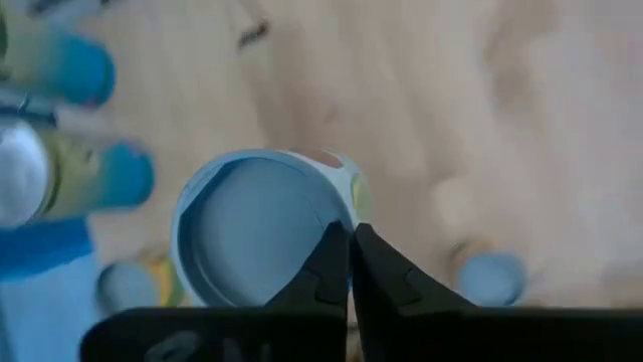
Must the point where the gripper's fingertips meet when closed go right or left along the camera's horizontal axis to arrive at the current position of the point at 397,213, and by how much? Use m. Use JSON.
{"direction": "right", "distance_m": 0.084}

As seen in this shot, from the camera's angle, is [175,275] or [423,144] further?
[423,144]

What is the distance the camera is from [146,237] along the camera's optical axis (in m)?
0.30

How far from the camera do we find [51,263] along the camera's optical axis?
670 millimetres

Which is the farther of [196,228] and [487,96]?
[487,96]

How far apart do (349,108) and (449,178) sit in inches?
5.82

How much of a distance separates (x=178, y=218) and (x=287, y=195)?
4.0 cm

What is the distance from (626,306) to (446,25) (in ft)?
1.21

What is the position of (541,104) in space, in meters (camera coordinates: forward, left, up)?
(0.360, -0.248, 0.084)

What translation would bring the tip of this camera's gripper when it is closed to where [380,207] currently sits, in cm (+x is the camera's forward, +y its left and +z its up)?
(29.1, -6.3, -1.6)

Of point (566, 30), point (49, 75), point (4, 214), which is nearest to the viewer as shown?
point (4, 214)

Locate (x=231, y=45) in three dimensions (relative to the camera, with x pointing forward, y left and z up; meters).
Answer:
(0.277, 0.076, 0.115)

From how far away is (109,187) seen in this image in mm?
244

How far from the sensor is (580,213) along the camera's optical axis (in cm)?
35.6

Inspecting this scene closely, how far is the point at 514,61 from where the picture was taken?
36.4 cm

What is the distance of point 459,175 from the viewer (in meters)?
0.38

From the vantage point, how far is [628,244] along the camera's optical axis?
348 millimetres

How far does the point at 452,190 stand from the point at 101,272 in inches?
14.31

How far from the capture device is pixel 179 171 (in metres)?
0.29

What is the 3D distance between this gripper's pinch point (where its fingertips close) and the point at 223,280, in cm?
5.3

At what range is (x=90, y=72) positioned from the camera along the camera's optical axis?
27.4 cm

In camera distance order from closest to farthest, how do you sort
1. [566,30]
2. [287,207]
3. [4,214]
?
[287,207], [4,214], [566,30]

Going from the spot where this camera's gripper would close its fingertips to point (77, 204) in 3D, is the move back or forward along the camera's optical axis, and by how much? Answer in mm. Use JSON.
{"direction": "forward", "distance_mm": 114}

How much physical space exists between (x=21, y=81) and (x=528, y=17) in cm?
47.9

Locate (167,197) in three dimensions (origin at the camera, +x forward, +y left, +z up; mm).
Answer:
(294, 139, -17)

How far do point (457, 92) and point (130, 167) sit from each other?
0.35 m

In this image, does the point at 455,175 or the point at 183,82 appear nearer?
the point at 183,82
